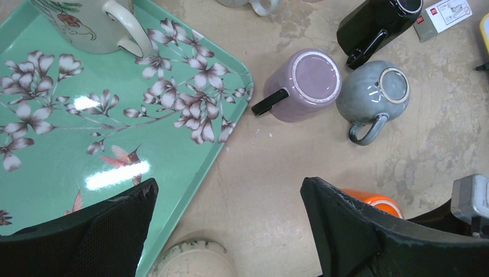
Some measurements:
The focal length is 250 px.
Tell me how far into the scene the mug at (x=303, y=86) sits, measured from the camera. [cm]
Roughly 31.6 cm.

Tell me how far into the scene the handle at (x=139, y=37) sits, measured from the camera. [cm]
Roughly 26.5 cm.

need width of the mug at (x=303, y=86)
[cm]
Roughly 7.9 cm.

How much distance lies between the handle at (x=139, y=37) and the mug at (x=303, y=86), point to point in cm?
Roughly 19.8 cm.

The mug at (x=303, y=86) length in cm?
Roughly 11.2 cm.

